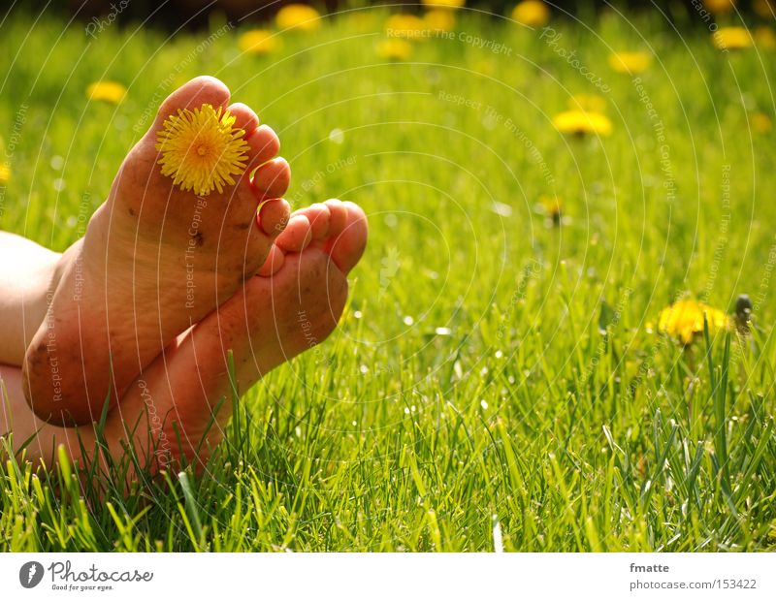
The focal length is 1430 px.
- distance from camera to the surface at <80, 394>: 79.0 cm
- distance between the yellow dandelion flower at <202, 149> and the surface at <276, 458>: 17.5 cm
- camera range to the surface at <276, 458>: 78.9 cm
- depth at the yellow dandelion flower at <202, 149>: 74.8 cm
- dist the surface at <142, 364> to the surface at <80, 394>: 3.7 cm
